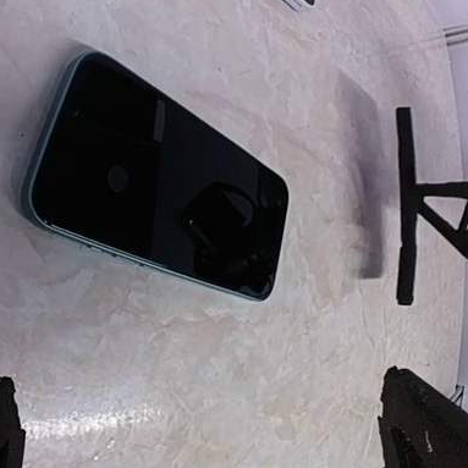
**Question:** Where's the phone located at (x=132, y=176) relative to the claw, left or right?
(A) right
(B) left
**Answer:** (B) left

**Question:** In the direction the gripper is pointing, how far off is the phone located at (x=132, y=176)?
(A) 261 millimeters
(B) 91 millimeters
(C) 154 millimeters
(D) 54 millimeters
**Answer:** (B) 91 millimeters

